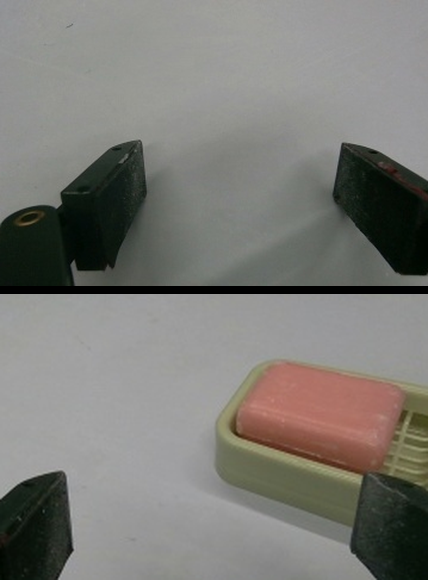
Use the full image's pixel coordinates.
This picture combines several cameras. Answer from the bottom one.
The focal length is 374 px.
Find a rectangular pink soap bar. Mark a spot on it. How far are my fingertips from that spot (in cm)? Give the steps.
Where the fingertips would meet: at (210, 500), depth ≈ 11.2 cm
Rectangular pink soap bar: at (319, 418), depth ≈ 18.6 cm
Ahead = object depth − fingertip depth = 18.6 − 11.2 = 7.4 cm
Right of the fingertips ≈ 6.0 cm
Down from the fingertips ≈ -3.7 cm
Straight-line distance = √(ahead² + right² + down²) = √(7.4² + 6.0² + (-3.7)²) = 10.2 cm
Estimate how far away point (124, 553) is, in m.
0.204
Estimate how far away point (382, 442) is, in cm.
17.4
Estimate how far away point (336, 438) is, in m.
0.180
